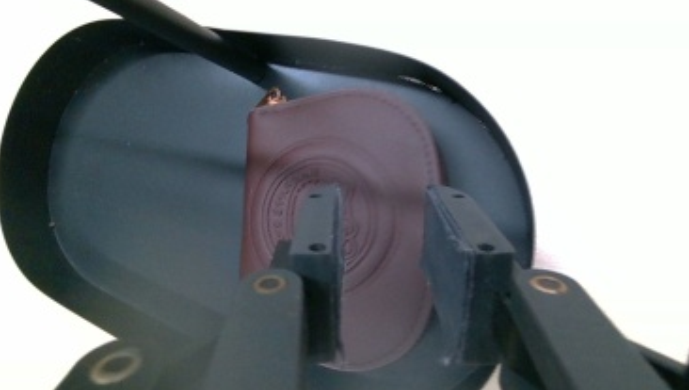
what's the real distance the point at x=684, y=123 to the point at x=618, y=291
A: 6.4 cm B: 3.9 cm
A
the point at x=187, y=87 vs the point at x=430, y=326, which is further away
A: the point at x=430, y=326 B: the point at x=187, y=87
B
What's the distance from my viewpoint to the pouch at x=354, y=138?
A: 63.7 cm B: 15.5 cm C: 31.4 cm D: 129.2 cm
B
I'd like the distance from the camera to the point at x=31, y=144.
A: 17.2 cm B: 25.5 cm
B
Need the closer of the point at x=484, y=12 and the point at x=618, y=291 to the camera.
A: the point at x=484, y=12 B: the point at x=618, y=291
B
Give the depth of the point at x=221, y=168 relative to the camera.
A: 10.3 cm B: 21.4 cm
B
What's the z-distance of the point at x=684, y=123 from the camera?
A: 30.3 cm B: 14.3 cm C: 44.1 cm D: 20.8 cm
B
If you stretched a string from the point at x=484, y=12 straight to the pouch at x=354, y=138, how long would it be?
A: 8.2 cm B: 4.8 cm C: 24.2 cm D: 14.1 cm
A
